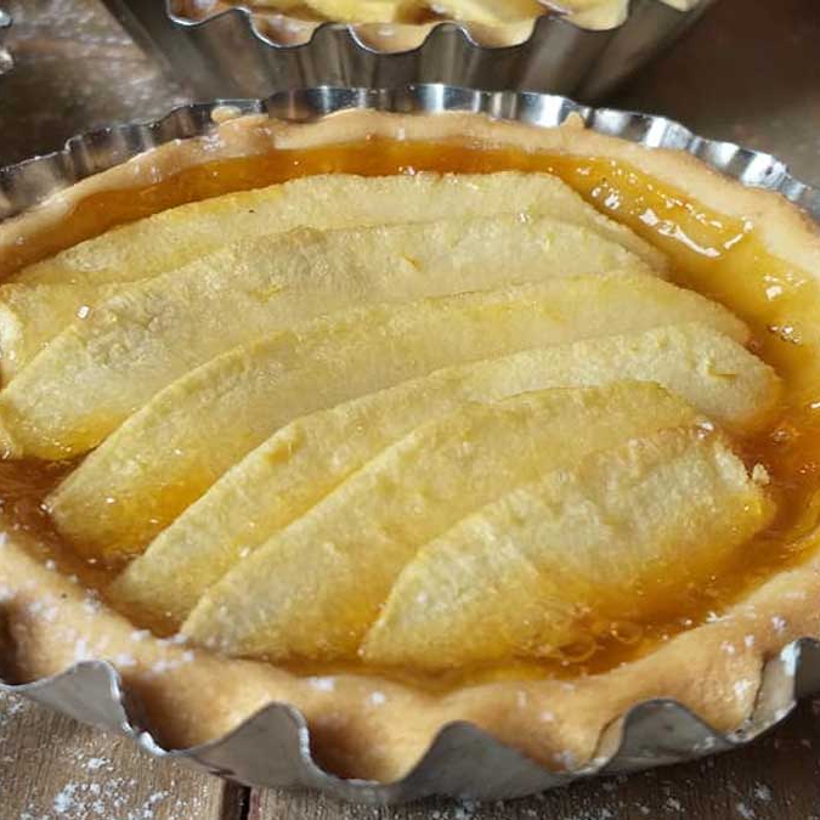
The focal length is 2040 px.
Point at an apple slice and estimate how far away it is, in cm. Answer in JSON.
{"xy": [324, 379], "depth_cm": 21.1}
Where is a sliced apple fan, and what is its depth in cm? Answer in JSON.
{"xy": [380, 418], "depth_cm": 20.5}
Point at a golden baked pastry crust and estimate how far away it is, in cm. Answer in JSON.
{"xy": [378, 706], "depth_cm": 18.4}
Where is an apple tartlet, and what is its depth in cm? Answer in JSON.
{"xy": [410, 435], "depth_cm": 20.1}
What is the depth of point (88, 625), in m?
0.190
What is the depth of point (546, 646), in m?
0.192
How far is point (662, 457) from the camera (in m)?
0.202
